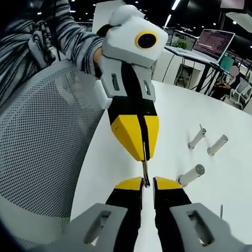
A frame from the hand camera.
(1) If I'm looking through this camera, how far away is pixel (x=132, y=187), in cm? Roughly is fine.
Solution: 8 cm or so.
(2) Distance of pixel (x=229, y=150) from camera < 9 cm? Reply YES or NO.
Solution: NO
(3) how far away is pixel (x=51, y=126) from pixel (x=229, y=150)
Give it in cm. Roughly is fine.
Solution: Just about 46 cm.
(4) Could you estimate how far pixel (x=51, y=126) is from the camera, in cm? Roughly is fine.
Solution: 17 cm, roughly.
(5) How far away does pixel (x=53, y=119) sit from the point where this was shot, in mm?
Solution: Roughly 178 mm.
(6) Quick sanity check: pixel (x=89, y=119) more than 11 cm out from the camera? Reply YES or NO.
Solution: YES
